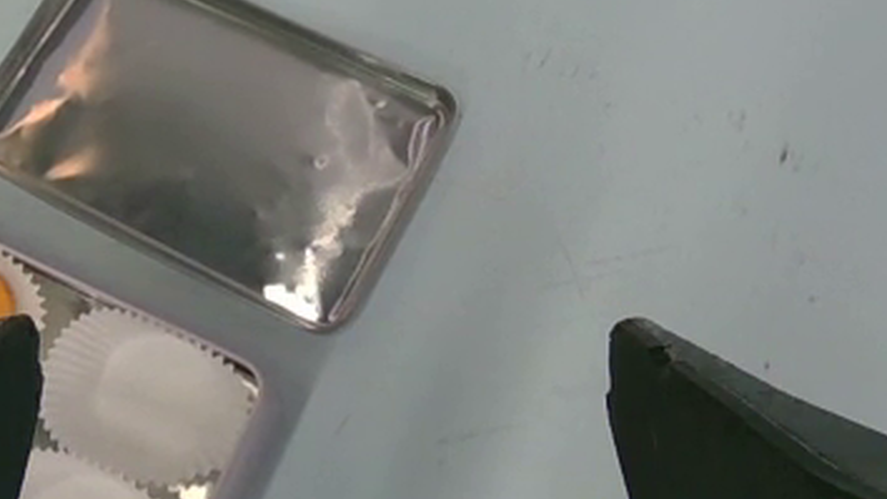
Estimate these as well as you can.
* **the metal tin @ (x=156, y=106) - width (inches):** 5
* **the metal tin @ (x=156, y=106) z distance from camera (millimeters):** 431
